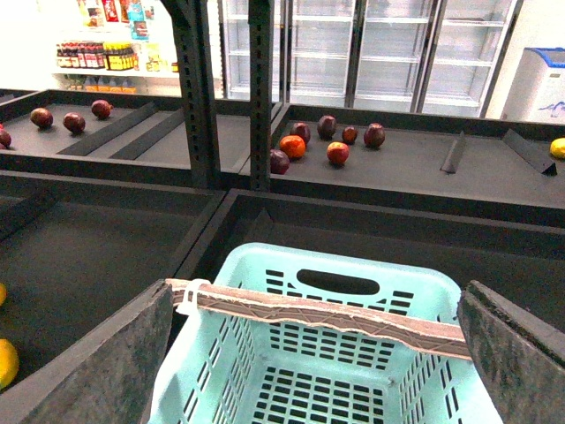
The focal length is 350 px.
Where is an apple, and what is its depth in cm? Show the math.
Pixel: (337, 152)
Edge pixels: (338, 141), (338, 167)
Size in the image = 167 - 141 = 26 px
Physical size ≈ 8.5 cm
Depth = focal length × physical size / size in the image = 350 × 8.5 / 26 = 114.4 cm
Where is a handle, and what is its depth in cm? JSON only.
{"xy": [326, 311], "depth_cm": 23.4}
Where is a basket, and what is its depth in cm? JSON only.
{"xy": [341, 353], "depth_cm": 51.8}
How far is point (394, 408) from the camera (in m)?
0.475
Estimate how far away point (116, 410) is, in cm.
7.3
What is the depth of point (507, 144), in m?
1.385
